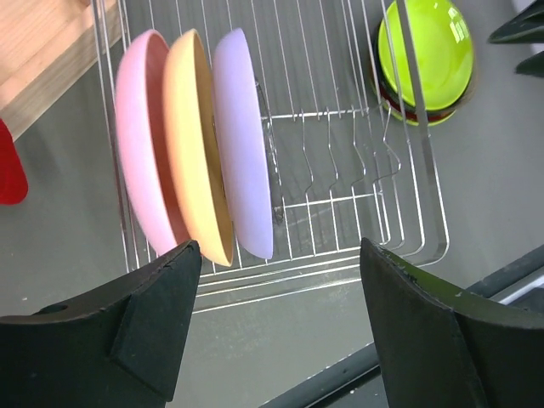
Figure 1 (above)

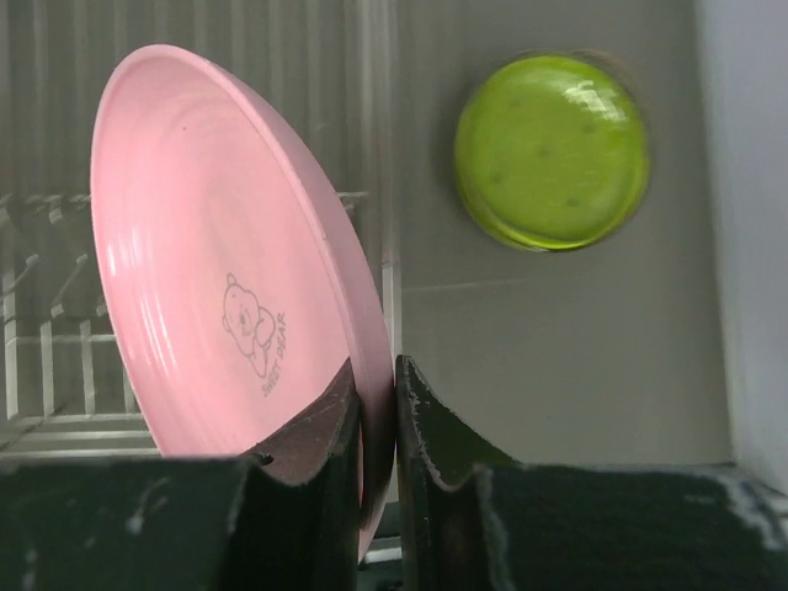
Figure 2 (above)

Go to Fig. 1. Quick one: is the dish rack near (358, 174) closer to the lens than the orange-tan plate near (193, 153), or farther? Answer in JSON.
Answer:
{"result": "farther"}
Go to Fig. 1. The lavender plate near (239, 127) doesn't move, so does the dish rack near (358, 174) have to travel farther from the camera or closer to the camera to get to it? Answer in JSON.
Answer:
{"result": "closer"}
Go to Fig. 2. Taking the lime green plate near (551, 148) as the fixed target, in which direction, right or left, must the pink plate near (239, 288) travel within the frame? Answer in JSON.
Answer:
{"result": "right"}
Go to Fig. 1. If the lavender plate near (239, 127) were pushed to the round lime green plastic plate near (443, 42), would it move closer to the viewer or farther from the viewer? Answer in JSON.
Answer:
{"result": "farther"}
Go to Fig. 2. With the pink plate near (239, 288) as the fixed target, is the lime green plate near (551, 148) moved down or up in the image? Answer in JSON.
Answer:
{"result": "down"}
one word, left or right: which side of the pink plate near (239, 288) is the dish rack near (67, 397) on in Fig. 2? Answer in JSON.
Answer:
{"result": "left"}
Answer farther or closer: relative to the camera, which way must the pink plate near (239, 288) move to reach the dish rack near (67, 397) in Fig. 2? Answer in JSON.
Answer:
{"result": "farther"}
